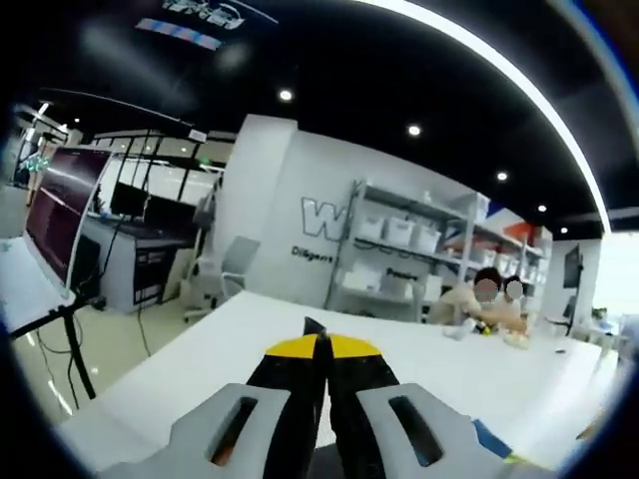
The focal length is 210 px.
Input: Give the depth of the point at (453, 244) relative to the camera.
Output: ~2.75 meters
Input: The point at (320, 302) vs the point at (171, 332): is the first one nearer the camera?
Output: nope
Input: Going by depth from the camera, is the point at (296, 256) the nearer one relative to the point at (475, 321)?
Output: nope
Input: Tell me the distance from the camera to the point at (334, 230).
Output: ~2.72 meters
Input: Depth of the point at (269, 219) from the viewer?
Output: ~2.62 meters
